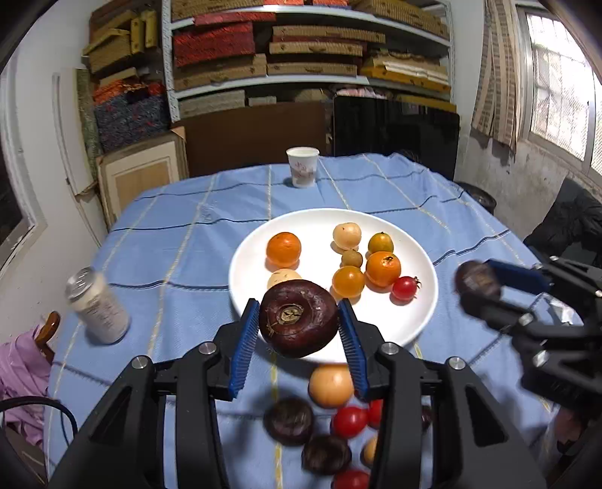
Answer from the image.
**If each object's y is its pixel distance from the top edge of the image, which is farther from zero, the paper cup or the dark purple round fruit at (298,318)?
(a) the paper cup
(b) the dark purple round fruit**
b

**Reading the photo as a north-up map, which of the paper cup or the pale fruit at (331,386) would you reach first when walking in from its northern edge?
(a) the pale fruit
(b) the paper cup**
b

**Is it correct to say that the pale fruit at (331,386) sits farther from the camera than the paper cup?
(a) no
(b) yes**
a

